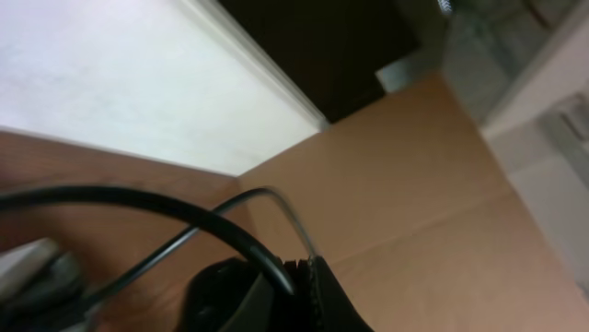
Q: Compute the norm of the vector from the spot at pixel (541,317) to the spot at pixel (426,55). Give it in cm.
A: 78.7
Q: Let me know how far beyond the spot at pixel (541,317) the spot at pixel (426,55) sits along the viewing direction. Give it in cm.
A: 20.1
Q: depth from camera for the spot at pixel (405,15)
Give it in cm.
A: 95.4
